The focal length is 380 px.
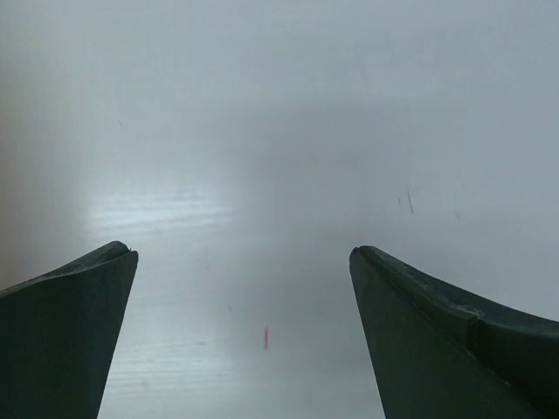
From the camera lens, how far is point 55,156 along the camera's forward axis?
0.899 ft

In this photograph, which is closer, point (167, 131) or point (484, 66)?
point (167, 131)

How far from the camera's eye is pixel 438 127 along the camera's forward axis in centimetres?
29.9

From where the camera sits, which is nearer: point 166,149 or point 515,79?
point 166,149

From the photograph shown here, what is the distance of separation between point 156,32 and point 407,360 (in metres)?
0.289

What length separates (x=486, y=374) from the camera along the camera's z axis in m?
0.070

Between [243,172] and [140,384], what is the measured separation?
174 millimetres

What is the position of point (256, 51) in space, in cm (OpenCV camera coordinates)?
(-1.9, -12.4, 29.3)

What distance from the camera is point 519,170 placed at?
302 millimetres

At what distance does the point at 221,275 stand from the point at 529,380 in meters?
0.234

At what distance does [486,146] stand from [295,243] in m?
0.165

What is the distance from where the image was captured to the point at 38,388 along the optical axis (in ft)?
0.262

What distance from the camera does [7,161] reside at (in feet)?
0.889

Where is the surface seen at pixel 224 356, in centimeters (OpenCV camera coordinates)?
(-4.1, 10.8, 27.4)

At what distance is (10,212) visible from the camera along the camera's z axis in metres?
0.268

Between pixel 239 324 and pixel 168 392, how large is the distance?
0.236ft

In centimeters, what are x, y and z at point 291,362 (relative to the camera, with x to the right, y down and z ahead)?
(0.8, 11.2, 27.7)

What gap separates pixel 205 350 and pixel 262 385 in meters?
0.049

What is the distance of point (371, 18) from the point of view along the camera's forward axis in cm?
30.2

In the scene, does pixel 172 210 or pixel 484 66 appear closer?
pixel 172 210

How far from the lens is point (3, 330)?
6.9 centimetres
